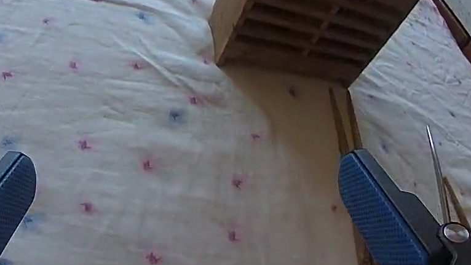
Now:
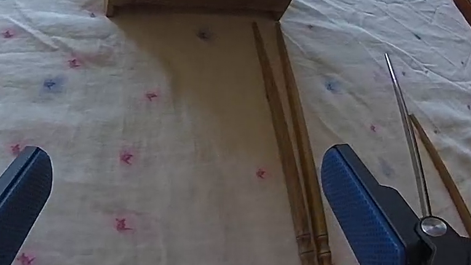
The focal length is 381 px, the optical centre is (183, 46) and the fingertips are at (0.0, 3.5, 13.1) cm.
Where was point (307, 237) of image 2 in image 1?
[366, 260]
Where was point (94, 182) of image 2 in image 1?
[212, 199]
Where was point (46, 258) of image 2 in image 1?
[171, 258]
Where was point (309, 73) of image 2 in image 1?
[370, 134]
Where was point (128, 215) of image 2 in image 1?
[238, 229]
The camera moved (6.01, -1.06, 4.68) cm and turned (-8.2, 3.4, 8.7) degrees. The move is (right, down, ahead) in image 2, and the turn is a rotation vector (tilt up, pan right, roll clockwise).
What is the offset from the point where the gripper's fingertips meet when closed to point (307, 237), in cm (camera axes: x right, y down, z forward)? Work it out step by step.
In image 1: (366, 260)
Lens distortion: too large to triangulate
Estimated depth ≈ 18.3 cm
Right of the camera ≈ 6.9 cm
Down from the camera ≈ 10.5 cm
From the fingertips = (right, down, depth) - fingertips = (6.9, 10.5, 18.3) - (0.0, 3.5, 13.1) = (6.9, 7.0, 5.2) cm
If I closed now, would that point be between the fingertips? no
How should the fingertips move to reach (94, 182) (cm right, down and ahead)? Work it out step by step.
In image 1: (212, 199)
Lens distortion: too large to triangulate
Estimated depth ≈ 17.8 cm
Right of the camera ≈ -4.4 cm
Down from the camera ≈ 6.8 cm
From the fingertips = (right, down, depth) - fingertips = (-4.4, 6.8, 17.8) - (0.0, 3.5, 13.1) = (-4.4, 3.3, 4.7) cm
If I closed now, would that point be between the fingertips? no
